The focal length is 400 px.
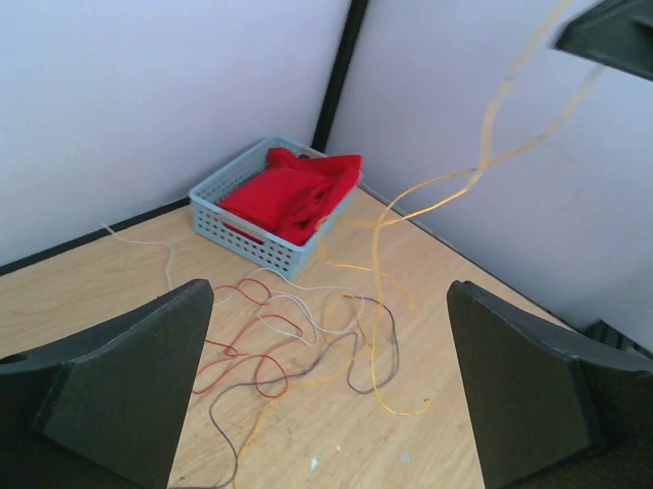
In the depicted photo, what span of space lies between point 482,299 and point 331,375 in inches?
18.07

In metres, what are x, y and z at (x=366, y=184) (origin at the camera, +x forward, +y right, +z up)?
(0.989, 0.098, 0.150)

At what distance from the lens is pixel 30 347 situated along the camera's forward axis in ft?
1.529

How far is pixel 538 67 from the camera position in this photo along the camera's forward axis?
67.3cm

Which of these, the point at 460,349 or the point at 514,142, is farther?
the point at 514,142

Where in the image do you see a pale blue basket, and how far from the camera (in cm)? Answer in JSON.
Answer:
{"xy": [240, 229], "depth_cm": 61.4}

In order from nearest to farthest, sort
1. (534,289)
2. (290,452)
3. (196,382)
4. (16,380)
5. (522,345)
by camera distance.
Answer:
(16,380) → (522,345) → (290,452) → (196,382) → (534,289)

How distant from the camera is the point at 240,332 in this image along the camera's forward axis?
1.831 feet

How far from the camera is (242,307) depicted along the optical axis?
23.31 inches

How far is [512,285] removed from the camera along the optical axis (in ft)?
2.842

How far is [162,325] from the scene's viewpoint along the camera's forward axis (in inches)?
4.21

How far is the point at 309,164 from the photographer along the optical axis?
2.677 feet

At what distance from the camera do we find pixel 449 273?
2.551 feet

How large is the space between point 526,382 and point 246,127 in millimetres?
777

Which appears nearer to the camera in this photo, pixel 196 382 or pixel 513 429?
pixel 513 429

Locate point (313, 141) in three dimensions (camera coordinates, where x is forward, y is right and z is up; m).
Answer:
(1.012, -0.033, 0.265)

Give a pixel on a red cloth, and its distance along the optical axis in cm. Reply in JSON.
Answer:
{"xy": [291, 194], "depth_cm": 74.2}

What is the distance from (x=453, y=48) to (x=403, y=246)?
385mm

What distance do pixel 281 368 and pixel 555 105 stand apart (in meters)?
0.628
